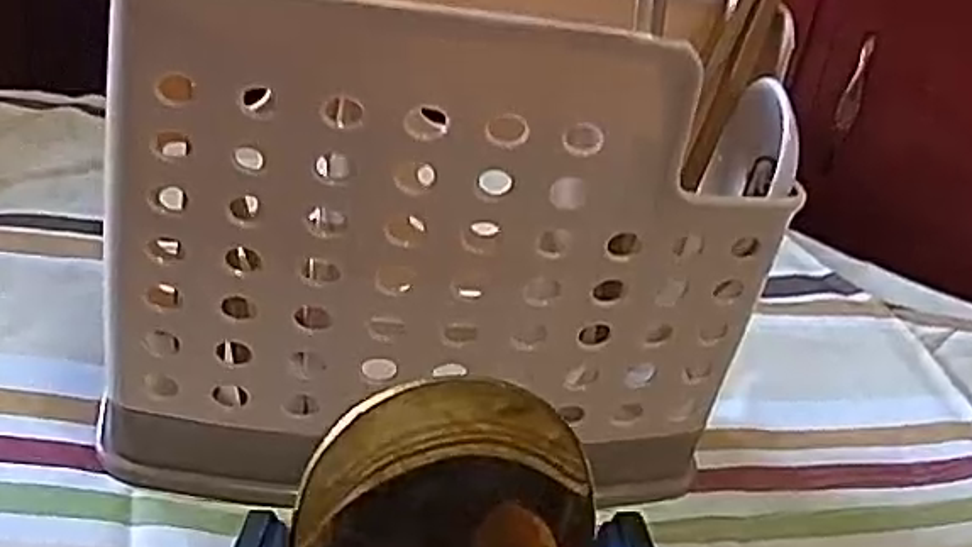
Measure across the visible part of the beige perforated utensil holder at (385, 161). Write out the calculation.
True span ≈ 17.6 cm
Edge pixels: (107, 210), (788, 222)
Span in pixels = √((788 - 107)² + (222 - 210)²) = 681 px
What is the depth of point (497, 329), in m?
0.27
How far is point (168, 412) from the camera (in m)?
0.27
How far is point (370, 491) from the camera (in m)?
0.11
